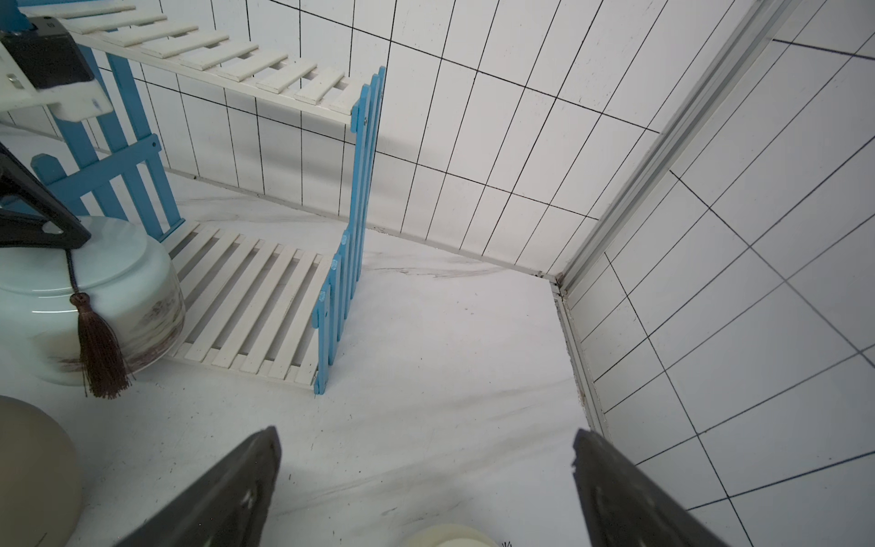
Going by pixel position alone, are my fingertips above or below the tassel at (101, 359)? below
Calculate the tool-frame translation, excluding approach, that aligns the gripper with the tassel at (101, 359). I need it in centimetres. 28.1 to the left, then 9.1 down
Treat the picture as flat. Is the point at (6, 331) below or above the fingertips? above
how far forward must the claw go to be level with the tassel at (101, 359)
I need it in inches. 5.5
